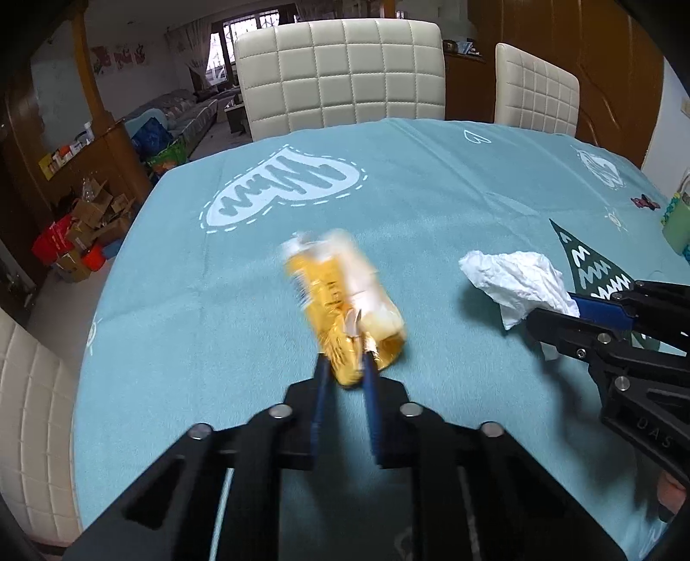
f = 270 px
Question: Which is nearer to us in this shot, the spot at pixel (525, 352) or the spot at pixel (225, 82)?
Answer: The nearer one is the spot at pixel (525, 352).

Question: Depth reading at the spot at pixel (364, 236)?
Answer: 18.7 centimetres, roughly.

Question: Compare the spot at pixel (533, 241) with the spot at pixel (231, 390): which one is closer to the camera?
Answer: It looks like the spot at pixel (231, 390) is nearer.

Question: I need to know which is nearer the camera, the spot at pixel (271, 129) or the spot at pixel (312, 494).
Answer: The spot at pixel (312, 494), it seems.

Question: How far apart are the spot at pixel (271, 129) and the spot at pixel (533, 241) in real space, point to point?
Answer: I'd say 44.7 centimetres.

